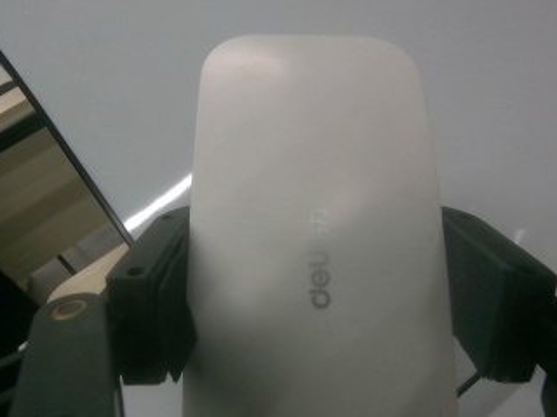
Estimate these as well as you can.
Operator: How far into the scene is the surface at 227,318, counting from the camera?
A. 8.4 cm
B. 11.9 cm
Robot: A. 8.4 cm
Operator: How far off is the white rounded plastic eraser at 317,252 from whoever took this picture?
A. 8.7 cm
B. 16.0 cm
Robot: A. 8.7 cm
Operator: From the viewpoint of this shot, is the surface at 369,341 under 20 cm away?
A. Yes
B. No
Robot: A. Yes
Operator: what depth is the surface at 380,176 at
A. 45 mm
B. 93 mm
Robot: B. 93 mm
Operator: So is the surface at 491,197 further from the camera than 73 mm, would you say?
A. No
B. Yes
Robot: B. Yes
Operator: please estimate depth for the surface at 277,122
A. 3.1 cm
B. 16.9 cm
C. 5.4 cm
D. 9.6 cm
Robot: D. 9.6 cm
